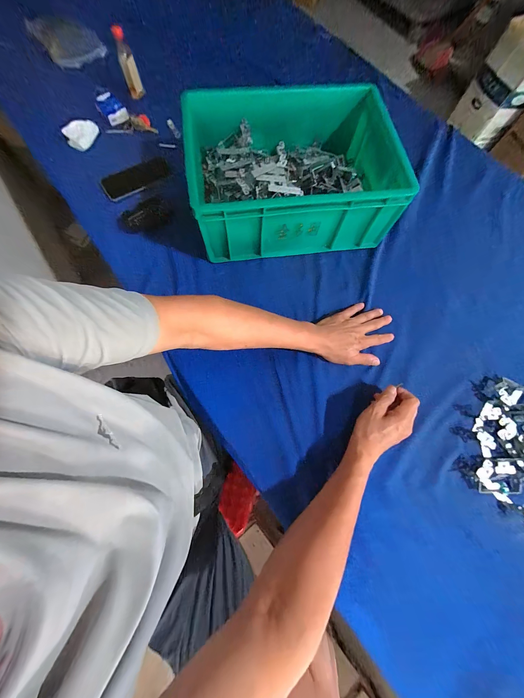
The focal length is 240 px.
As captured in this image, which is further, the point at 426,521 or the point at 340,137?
the point at 340,137

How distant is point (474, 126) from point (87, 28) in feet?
7.184

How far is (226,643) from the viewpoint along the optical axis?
230 millimetres

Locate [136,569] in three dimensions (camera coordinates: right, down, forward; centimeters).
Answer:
(-10.4, 18.3, 20.2)

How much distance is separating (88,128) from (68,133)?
0.153 ft

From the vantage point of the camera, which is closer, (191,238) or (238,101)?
(238,101)

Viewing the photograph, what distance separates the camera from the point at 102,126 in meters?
0.629

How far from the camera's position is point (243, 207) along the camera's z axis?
39.8cm

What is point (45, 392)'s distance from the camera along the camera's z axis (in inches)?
7.69

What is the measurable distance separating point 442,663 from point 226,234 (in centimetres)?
73.5

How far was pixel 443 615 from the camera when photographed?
13.74 inches

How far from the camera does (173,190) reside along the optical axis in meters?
0.578

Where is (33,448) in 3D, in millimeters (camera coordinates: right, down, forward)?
(-165, 71, 176)

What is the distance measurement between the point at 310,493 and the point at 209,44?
84.6 centimetres

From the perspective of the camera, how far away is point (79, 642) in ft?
0.524

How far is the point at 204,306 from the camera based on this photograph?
1.107 ft

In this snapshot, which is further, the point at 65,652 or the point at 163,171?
the point at 163,171

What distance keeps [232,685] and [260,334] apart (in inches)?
13.90

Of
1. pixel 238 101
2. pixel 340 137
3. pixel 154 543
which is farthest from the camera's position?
pixel 340 137

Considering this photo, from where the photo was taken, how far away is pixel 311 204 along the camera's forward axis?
423mm

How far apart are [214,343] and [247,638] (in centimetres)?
32.1

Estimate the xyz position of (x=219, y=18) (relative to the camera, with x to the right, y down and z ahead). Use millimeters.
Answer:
(-69, -543, 397)

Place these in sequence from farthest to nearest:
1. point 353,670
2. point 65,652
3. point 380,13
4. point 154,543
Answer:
point 380,13
point 353,670
point 154,543
point 65,652
